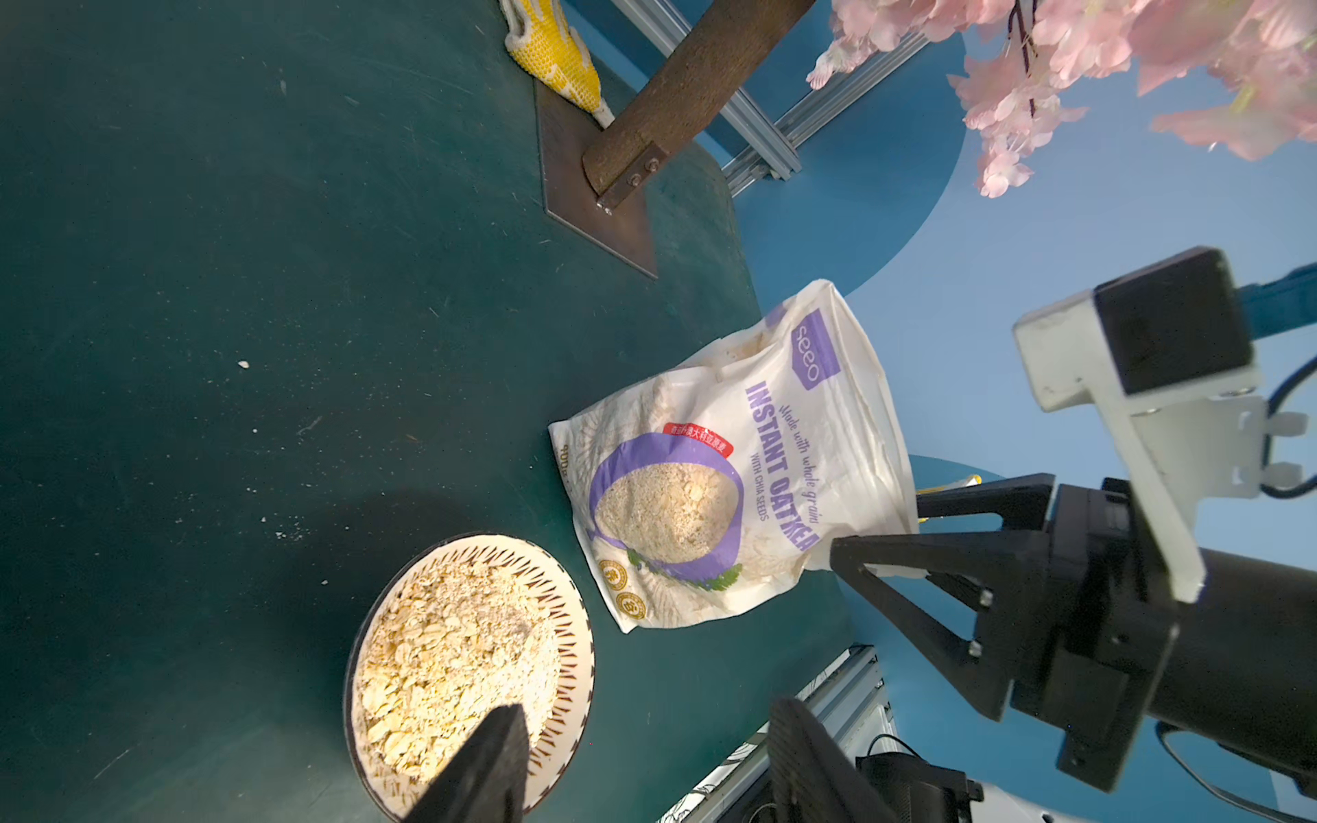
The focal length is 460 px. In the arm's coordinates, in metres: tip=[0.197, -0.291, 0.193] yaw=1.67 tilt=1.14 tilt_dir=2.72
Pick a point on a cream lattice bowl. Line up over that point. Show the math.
Cream lattice bowl: pixel (473, 553)
Spot straight below the gripper: (380, 692)
Gap right in the image ≈ 0.025 m
Gap up in the image ≈ 0.056 m
Image right, in the arm's axes = (cos(yaw), sin(yaw)) = (cos(1.67), sin(1.67)) = (-0.099, 0.995)
Image up, in the arm's axes = (-sin(yaw), cos(yaw)) = (-0.995, -0.099)
Move = gap right × image right + gap up × image up = 0.025 × (-0.099, 0.995) + 0.056 × (-0.995, -0.099) = (-0.058, 0.019) m
Goal = tip + move = (0.197, -0.291) + (-0.058, 0.019) = (0.139, -0.272) m
Length of the move = √((-0.058)² + 0.019²) = 0.061 m
Lined up before the move (within 0.02 m)? 0.061 ≥ 0.02, so no
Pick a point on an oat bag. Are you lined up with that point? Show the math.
Oat bag: pixel (738, 461)
Spot straight below the gripper: (380, 692)
Gap right in the image ≈ 0.109 m
Gap up in the image ≈ 0.098 m
Image right, in the arm's axes = (cos(yaw), sin(yaw)) = (cos(1.67), sin(1.67)) = (-0.099, 0.995)
Image up, in the arm's axes = (-sin(yaw), cos(yaw)) = (-0.995, -0.099)
Move = gap right × image right + gap up × image up = 0.109 × (-0.099, 0.995) + 0.098 × (-0.995, -0.099) = (-0.108, 0.099) m
Goal = tip + move = (0.197, -0.291) + (-0.108, 0.099) = (0.089, -0.192) m
Length of the move = √((-0.108)² + 0.099²) = 0.147 m
Lined up (within 0.02 m)? 0.147 ≥ 0.02, so no
